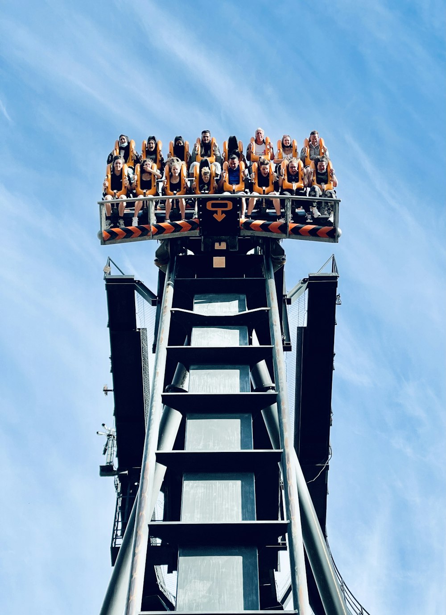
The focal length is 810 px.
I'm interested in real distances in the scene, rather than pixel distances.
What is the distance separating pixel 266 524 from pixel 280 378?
2470 millimetres

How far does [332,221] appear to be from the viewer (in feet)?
48.4

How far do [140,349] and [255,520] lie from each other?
18.0 ft

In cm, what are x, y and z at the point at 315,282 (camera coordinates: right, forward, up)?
(167, 1448, 46)

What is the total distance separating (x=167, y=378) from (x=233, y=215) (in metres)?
3.27

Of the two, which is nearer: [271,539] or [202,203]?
[271,539]

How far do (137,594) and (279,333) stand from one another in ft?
15.7

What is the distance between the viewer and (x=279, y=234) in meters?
14.5

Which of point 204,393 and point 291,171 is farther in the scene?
point 291,171

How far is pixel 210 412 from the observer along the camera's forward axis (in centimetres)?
1173

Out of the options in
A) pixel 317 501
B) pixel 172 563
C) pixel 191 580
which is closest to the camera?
pixel 191 580

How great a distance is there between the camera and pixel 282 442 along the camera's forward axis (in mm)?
10883

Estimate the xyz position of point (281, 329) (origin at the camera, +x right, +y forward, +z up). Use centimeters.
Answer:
(104, 1442, -40)

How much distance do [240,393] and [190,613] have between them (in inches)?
131

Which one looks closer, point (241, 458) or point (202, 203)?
point (241, 458)

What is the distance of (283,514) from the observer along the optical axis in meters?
15.9

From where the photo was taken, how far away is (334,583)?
10938 mm

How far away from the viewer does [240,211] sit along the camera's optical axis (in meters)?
14.7

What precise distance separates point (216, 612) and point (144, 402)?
263 inches

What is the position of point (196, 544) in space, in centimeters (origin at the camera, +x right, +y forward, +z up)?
(-33, 1022, -299)

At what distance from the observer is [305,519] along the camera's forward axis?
11.6 metres

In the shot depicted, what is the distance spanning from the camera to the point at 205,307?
44.9ft

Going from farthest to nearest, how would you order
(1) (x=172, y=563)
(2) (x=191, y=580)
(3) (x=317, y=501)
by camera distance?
(3) (x=317, y=501) > (1) (x=172, y=563) > (2) (x=191, y=580)
